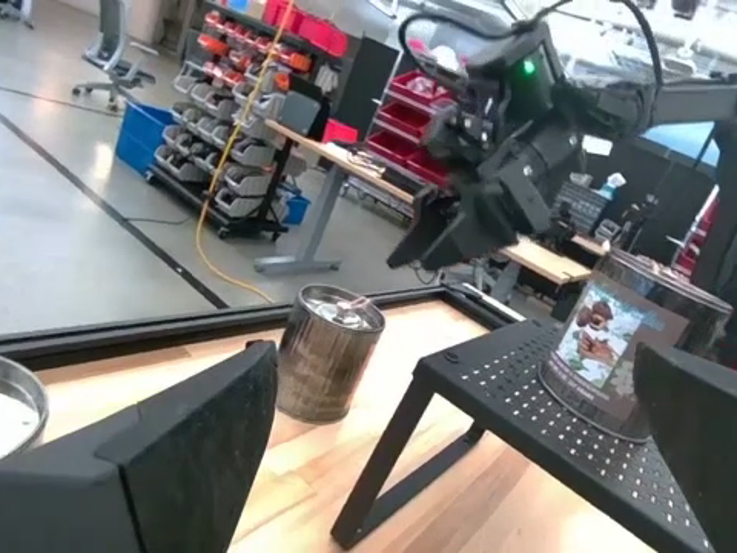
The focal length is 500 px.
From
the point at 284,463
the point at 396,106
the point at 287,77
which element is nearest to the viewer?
the point at 284,463

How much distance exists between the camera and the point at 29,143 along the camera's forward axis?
12.002 feet

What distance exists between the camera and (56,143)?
3.836 metres

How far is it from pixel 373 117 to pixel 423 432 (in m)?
4.188

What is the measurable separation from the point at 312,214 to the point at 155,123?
4.510 feet

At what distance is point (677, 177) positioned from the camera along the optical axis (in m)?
4.500

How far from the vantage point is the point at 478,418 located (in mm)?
241

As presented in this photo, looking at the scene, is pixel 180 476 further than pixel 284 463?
No

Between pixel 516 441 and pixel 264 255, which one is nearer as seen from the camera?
pixel 516 441

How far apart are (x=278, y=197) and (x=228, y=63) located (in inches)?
36.63

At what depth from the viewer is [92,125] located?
4630mm

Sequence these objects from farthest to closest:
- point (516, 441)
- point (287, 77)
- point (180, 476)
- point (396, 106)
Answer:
point (396, 106) → point (287, 77) → point (516, 441) → point (180, 476)

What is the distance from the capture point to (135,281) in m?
2.474

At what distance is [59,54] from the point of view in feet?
18.936

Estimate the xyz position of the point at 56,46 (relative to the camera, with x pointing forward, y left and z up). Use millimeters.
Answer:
(5905, 3468, 2564)

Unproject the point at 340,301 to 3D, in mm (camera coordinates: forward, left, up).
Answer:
(427, 23, -22)

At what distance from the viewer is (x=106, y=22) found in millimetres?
5128

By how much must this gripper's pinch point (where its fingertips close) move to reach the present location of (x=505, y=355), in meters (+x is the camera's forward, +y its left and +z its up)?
(0.201, -0.067, -0.030)

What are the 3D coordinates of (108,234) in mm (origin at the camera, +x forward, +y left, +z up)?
(2826, 1396, 227)

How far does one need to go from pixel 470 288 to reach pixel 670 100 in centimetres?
52.6

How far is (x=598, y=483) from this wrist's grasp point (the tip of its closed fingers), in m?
0.148

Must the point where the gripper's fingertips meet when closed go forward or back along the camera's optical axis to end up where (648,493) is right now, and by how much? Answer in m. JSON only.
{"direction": "forward", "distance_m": 0.105}

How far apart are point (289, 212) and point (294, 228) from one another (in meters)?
0.161

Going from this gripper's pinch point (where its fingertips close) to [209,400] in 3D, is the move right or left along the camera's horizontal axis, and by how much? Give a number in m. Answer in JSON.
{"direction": "left", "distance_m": 0.045}

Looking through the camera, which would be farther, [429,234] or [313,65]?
[313,65]

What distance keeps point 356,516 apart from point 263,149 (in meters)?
3.322

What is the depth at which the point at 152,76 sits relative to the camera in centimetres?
544.9
